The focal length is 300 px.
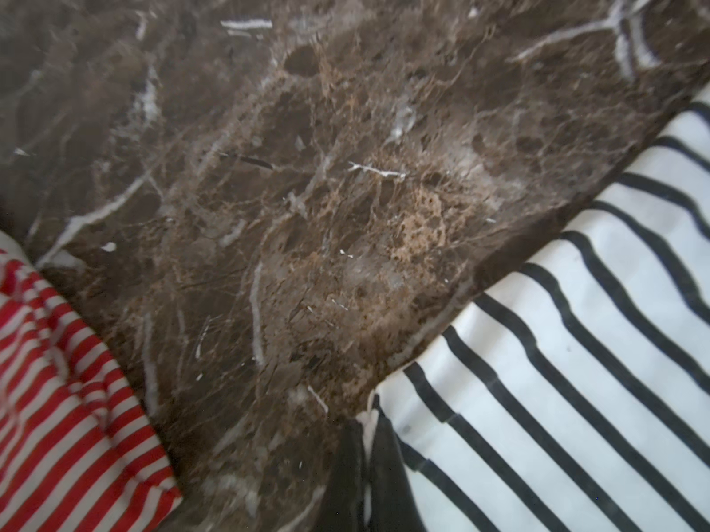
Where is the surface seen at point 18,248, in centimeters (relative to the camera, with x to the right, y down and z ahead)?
(-16.0, -0.8, 14.8)

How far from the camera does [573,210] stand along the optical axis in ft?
0.38

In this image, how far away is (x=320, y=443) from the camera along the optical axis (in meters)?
0.12

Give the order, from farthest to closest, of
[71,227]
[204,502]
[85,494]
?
[71,227], [204,502], [85,494]

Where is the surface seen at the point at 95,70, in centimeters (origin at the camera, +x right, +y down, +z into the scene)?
(-13.2, -9.3, 15.7)

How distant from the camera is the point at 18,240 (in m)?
0.15

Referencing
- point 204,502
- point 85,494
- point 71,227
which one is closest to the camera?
point 85,494

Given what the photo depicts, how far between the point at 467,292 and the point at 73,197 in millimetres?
190

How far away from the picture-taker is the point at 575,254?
4.23 inches

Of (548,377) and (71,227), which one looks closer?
(548,377)

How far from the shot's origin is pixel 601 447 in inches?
4.06

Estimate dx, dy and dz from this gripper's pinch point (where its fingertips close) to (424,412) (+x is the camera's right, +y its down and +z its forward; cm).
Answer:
(2.3, 0.0, 1.7)

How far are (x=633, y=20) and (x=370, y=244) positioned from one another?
0.460ft

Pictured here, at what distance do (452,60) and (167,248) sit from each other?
15.1cm

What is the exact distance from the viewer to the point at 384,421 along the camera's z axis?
8.9 centimetres

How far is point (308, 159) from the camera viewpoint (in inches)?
5.33

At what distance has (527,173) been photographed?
12.0cm

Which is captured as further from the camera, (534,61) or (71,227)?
(71,227)

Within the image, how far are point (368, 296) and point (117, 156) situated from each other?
0.14 metres

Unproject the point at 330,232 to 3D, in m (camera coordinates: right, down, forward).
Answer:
(-0.010, -0.014, 0.130)

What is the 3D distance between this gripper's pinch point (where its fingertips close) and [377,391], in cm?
2.1

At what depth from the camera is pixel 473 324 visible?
11.1 cm

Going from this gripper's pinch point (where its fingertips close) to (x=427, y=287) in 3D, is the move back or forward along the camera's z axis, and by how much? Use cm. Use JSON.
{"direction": "forward", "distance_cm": 2.8}

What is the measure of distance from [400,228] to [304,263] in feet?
0.14

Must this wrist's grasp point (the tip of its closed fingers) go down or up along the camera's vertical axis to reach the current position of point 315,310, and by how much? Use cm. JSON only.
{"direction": "up", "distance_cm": 3.3}
